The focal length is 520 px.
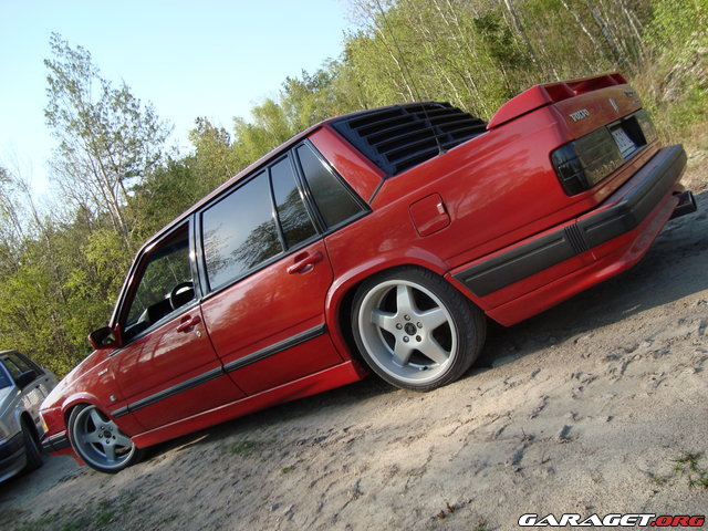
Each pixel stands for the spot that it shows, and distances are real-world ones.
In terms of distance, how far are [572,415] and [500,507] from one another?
594mm

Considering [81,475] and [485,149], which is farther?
[81,475]

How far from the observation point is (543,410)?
231 centimetres

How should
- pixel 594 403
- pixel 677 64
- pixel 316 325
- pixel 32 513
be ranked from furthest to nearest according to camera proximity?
pixel 677 64 → pixel 32 513 → pixel 316 325 → pixel 594 403

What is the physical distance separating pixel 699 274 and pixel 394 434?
198 centimetres

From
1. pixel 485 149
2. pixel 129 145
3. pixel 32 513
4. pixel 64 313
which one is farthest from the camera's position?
pixel 129 145

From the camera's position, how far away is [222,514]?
2748 mm

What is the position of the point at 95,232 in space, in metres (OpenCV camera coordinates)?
(-9.37, -1.18, 19.03)

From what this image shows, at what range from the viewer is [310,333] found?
328 centimetres

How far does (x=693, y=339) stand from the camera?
2.36 m

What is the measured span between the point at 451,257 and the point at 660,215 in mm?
1207

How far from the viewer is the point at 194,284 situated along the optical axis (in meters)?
3.87

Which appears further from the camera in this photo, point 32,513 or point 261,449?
point 32,513

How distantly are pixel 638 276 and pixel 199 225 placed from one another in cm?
306

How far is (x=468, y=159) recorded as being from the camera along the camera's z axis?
2.68m

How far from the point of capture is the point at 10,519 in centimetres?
466

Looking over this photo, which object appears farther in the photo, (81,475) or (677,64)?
(677,64)

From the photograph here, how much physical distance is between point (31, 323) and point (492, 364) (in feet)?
46.7

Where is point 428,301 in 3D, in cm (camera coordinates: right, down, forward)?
(44, 21, 307)

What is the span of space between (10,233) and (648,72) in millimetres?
18922

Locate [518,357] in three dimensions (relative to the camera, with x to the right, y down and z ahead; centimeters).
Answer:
(95, 54, 304)

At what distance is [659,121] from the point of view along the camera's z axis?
27.1ft

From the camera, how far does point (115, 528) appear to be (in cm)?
321
